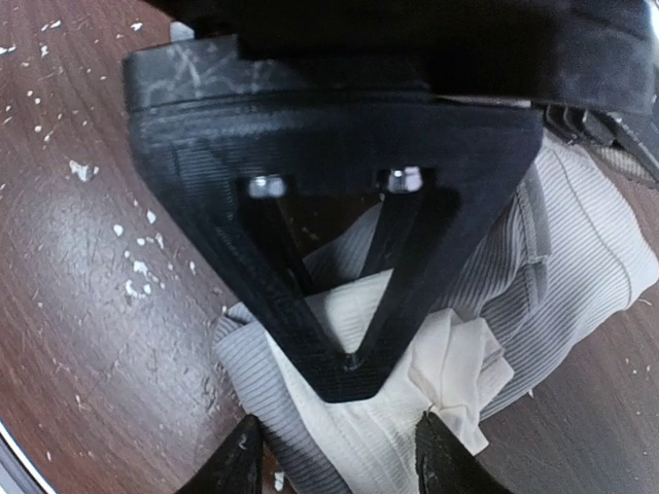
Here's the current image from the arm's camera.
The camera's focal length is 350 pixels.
Prompt: Which is closest to the camera between the surface at [492, 402] and the surface at [314, 188]?
Response: surface at [314, 188]

Prompt: Tell me the distance from the viewpoint to the surface at [64, 117]. (Unit: cm) Number only.
Response: 10.4

Prompt: From where the camera stands, is the surface at [215, 428] or the surface at [597, 433] closer?
Response: surface at [215, 428]

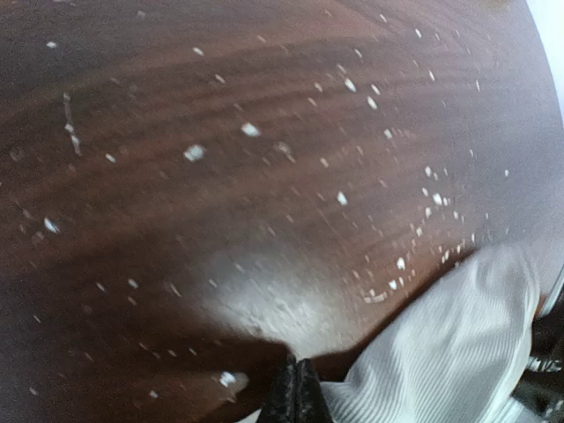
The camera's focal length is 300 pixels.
Prompt: Which is closest to the camera between the surface at [367, 234] and the surface at [176, 69]?
Response: surface at [176, 69]

Prompt: Tell me the distance from the viewpoint to the surface at [434, 240]. (Unit: cm) Number only.
Response: 13.2

Prompt: From where the camera stands, is the surface at [433, 160] or the surface at [125, 275] closer?
Response: surface at [125, 275]

